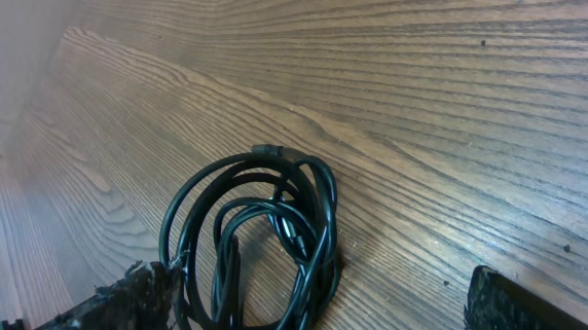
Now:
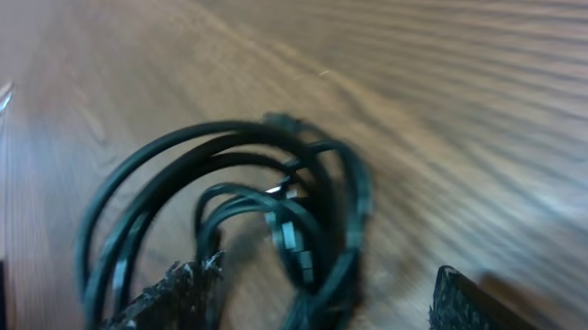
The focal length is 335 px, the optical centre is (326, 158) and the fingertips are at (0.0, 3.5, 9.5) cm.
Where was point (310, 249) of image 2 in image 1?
[301, 234]
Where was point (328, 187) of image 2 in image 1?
[308, 190]
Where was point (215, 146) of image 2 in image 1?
[228, 174]
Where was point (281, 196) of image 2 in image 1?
[276, 201]
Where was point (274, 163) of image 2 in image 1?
[268, 179]
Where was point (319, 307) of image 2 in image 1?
[314, 266]
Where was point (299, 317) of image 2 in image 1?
[302, 276]
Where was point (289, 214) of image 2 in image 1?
[284, 212]
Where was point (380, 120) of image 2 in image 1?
[338, 138]
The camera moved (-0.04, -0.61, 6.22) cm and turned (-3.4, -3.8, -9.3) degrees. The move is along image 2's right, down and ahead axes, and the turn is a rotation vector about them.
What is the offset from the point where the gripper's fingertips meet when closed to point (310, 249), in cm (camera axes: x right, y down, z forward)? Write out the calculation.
Match in image 1: (301, 234)
Lens distortion: small
Corrected for the turn = (301, 234) rotated by (3.4, 3.8, 9.3) degrees = (313, 210)
Parallax in y = 210 - 249 = -39 px
Pixels from centre = 210 - 158 = 52 px
Depth = (focal length * move down - pixels from centre * move ahead) / parallax = (335 * (-0.61) - 52 * 6.22) / (-39) = (-204.35 - 323.44) / (-39) = -527.79 / (-39) = 13.5 cm
Right of the camera = (x - centre x) * depth / focal length = (310 - 326) * 13.5 / 335 = -0.6 cm
Down from the camera = (y - centre y) * depth / focal length = (249 - 158) * 13.5 / 335 = 3.7 cm
From the fingertips = (right, down, depth) - fingertips = (-0.6, 3.7, 13.5) - (0.0, 3.5, 9.5) = (-0.6, 0.2, 4.0) cm
Is that point where the fingertips would close? no
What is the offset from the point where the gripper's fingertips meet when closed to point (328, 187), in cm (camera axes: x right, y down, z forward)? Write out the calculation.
Match in image 1: (308, 190)
Lens distortion: small
Corrected for the turn = (308, 190) rotated by (3.4, 3.8, 9.3) degrees = (327, 169)
Parallax in y = 169 - 187 = -18 px
Pixels from centre = 169 - 158 = 11 px
Depth = (focal length * move down - pixels from centre * move ahead) / parallax = (335 * (-0.61) - 11 * 6.22) / (-18) = (-204.35 - 68.42) / (-18) = -272.77 / (-18) = 15.2 cm
Right of the camera = (x - centre x) * depth / focal length = (328 - 326) * 15.2 / 335 = 0.1 cm
Down from the camera = (y - centre y) * depth / focal length = (187 - 158) * 15.2 / 335 = 1.3 cm
From the fingertips = (right, down, depth) - fingertips = (0.1, 1.3, 15.2) - (0.0, 3.5, 9.5) = (0.1, -2.2, 5.7) cm
Is that point where the fingertips would close? no
